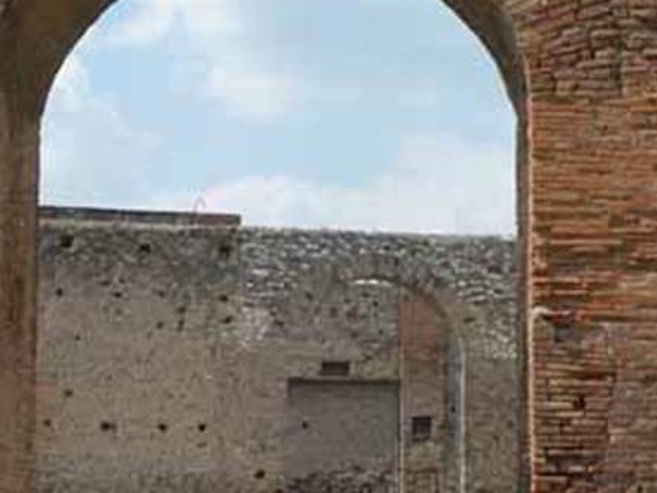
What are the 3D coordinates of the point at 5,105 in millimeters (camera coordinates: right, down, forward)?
(-1685, -737, 9864)

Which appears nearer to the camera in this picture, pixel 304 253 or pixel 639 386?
pixel 639 386

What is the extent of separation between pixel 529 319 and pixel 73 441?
1880 centimetres

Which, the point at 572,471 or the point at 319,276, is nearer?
the point at 572,471

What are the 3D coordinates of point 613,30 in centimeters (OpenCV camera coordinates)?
(136, -103, 909)

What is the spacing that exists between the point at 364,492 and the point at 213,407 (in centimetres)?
713

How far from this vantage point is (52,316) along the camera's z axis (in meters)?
27.3

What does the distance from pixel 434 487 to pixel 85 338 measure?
21.9 feet

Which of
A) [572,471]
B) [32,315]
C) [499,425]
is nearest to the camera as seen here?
[572,471]

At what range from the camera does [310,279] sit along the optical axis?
93.0 feet

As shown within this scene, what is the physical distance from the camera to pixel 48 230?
90.0 feet

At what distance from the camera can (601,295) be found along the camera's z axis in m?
8.94

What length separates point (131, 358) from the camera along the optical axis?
89.3 ft

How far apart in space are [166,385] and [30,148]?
16879 mm

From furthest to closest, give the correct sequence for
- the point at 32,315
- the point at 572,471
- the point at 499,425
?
1. the point at 499,425
2. the point at 32,315
3. the point at 572,471

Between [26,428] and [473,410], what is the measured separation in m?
16.7

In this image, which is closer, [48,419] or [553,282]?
[553,282]

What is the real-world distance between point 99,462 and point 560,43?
62.2ft

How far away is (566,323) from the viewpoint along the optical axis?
29.2 feet

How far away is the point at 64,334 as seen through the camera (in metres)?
27.3

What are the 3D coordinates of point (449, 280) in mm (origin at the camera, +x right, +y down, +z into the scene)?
(1754, 499, 27457)

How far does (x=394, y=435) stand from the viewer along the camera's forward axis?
1302 inches

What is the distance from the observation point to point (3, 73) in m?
9.74
